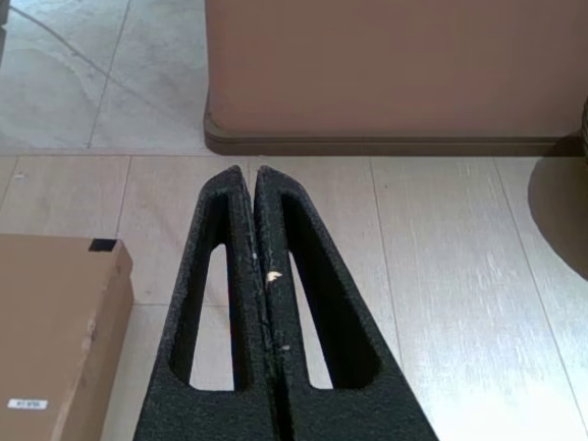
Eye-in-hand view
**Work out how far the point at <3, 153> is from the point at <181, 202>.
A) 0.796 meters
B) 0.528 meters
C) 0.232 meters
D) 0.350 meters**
D)

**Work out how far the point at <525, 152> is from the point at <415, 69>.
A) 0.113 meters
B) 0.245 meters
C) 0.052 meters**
B)

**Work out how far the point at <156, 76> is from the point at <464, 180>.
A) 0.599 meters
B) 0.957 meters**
A)

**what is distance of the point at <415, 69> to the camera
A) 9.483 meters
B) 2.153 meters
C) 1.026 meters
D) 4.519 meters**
C)

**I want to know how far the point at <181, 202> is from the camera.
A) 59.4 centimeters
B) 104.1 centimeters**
B)

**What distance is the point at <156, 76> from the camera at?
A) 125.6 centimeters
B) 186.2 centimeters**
A)

